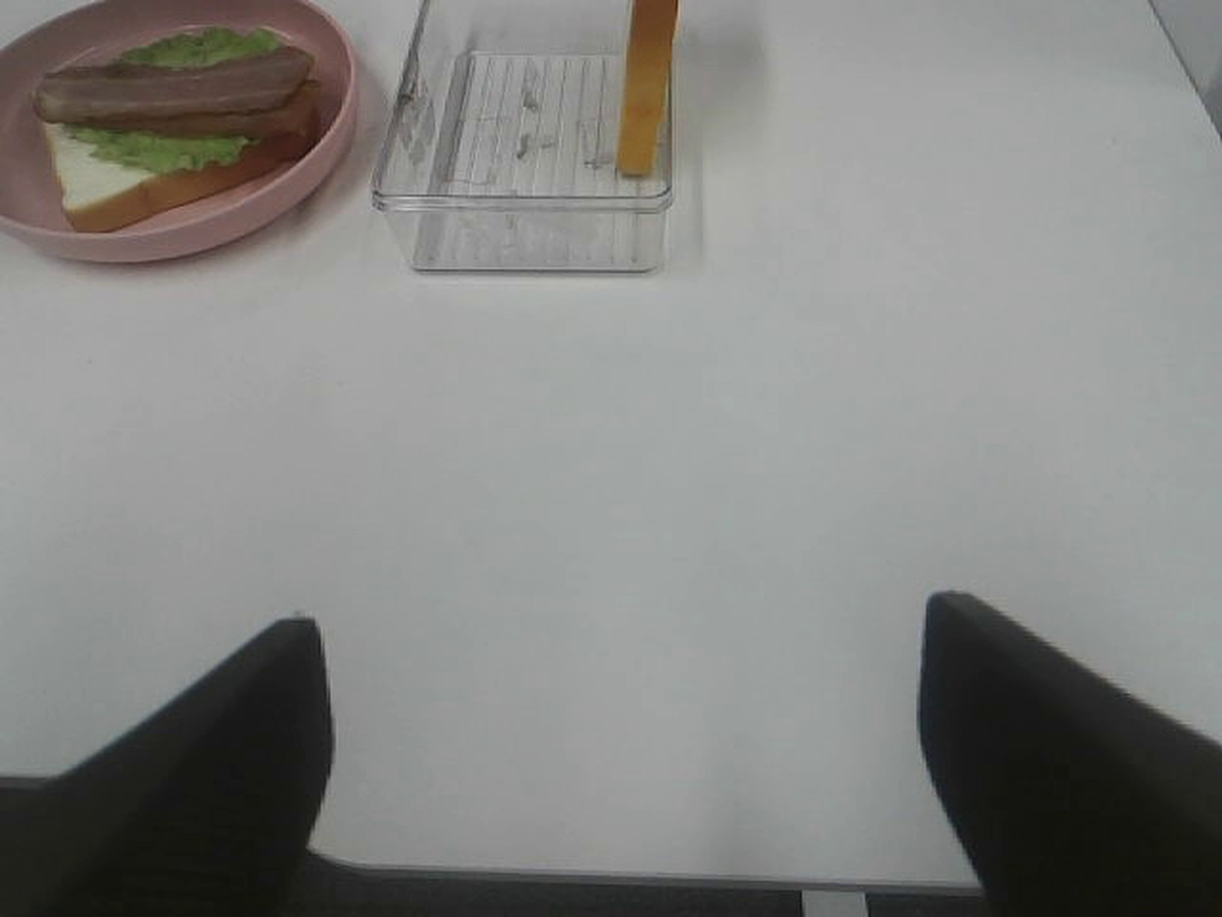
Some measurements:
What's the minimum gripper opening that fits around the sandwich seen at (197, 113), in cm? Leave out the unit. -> 13.1
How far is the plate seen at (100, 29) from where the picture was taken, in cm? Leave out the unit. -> 53.8
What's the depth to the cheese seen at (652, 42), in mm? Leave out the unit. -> 421
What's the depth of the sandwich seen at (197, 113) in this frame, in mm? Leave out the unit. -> 460
